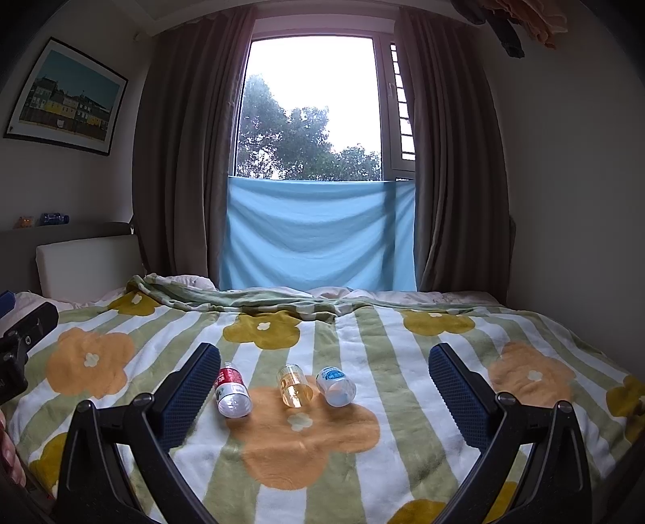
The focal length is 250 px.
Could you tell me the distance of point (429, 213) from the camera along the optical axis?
3.746ft

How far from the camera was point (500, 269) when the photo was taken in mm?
1120

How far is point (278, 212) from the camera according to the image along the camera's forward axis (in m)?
1.296

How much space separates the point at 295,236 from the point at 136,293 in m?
0.851

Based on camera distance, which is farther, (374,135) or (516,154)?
(374,135)

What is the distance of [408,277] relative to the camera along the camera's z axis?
4.415 feet

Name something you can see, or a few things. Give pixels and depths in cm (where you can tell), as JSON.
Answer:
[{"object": "blue cloth", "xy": [319, 234], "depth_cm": 132.1}, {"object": "window", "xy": [315, 105]}, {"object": "bed", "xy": [524, 335], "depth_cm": 54.4}]

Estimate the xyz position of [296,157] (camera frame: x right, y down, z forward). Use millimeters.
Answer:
(-142, -659, 1276)

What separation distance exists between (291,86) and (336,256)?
3.573 feet

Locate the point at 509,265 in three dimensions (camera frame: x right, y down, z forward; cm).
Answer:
(104.3, -5.6, 108.8)

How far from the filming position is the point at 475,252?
3.799 feet

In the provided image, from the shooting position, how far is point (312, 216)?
1305 millimetres

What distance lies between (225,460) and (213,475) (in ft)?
0.120

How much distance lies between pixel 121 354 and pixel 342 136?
4.712 feet

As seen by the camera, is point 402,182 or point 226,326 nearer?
point 226,326

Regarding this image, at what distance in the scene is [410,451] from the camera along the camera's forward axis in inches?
11.72

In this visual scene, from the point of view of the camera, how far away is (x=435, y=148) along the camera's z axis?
1059 mm

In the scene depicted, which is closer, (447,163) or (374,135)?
(447,163)
